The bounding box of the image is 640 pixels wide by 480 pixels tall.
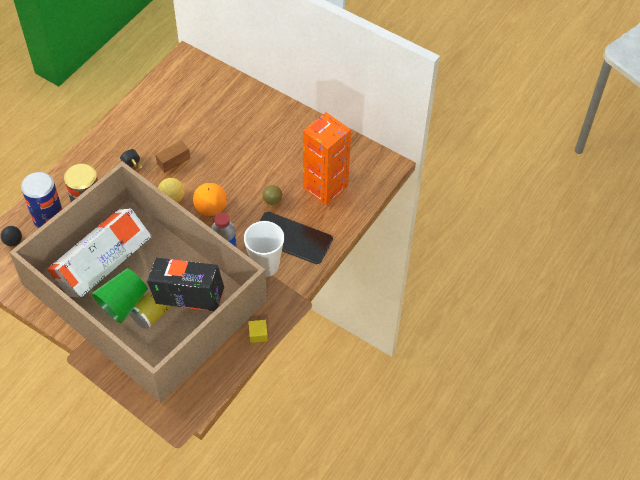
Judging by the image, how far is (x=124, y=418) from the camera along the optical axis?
9.981ft

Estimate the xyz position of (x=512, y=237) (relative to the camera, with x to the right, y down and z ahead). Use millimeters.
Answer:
(598, -8, 3401)

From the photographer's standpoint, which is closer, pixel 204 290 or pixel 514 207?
pixel 204 290

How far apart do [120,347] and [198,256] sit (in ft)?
1.046

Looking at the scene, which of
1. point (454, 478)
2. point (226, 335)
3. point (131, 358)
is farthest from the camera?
point (454, 478)

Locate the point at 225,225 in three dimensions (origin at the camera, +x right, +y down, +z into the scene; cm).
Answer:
(-18.8, -2.9, 217.4)

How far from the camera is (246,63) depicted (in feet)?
8.286

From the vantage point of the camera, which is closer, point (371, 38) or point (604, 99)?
point (371, 38)

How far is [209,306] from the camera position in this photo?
6.902 feet

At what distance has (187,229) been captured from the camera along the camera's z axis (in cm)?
222.9

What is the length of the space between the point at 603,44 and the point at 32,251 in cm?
242.2

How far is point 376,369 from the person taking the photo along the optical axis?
10.296 feet

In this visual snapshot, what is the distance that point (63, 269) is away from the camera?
6.992ft

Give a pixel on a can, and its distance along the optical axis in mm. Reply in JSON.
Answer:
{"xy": [41, 197], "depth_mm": 2206}

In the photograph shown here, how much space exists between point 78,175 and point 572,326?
163.4cm

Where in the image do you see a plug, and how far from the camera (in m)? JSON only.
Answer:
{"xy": [131, 158], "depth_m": 2.374}

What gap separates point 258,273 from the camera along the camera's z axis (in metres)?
2.108

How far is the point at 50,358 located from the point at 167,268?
1.191 metres

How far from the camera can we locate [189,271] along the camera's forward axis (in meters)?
2.083
